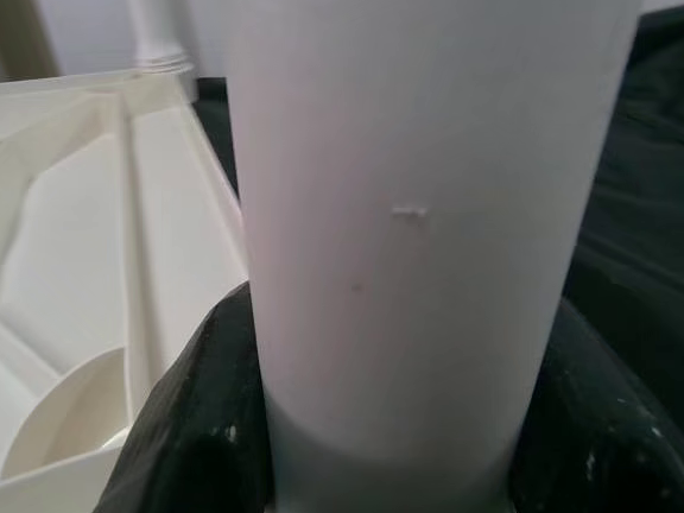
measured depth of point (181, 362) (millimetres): 66
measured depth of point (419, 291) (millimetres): 51
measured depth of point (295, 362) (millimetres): 57
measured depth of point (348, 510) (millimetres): 63
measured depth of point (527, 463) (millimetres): 62
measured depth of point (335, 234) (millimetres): 51
